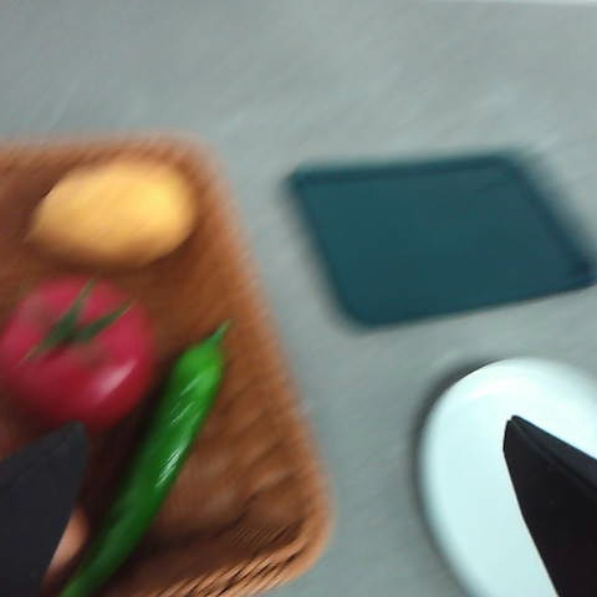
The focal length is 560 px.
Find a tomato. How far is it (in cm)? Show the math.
Location: (87, 379)
Opposite edges: (18, 307), (137, 402)
Span in pixels = sqrt((137 - 18)^2 + (402 - 307)^2) = 152 px
Actual span ≈ 8.0 cm
Depth = focal length * actual span / span in pixels = 560 * 8.0 / 152 = 29.5 cm
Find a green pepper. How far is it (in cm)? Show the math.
Location: (195, 376)
Opposite edges: (135, 455), (176, 475)
Span in pixels = sqrt((176 - 135)^2 + (475 - 455)^2) = 46 px
Actual span ≈ 2.5 cm
Depth = focal length * actual span / span in pixels = 560 * 2.5 / 46 = 30.4 cm
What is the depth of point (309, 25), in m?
0.626
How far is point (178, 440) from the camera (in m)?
0.321
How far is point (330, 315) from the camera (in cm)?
43.2
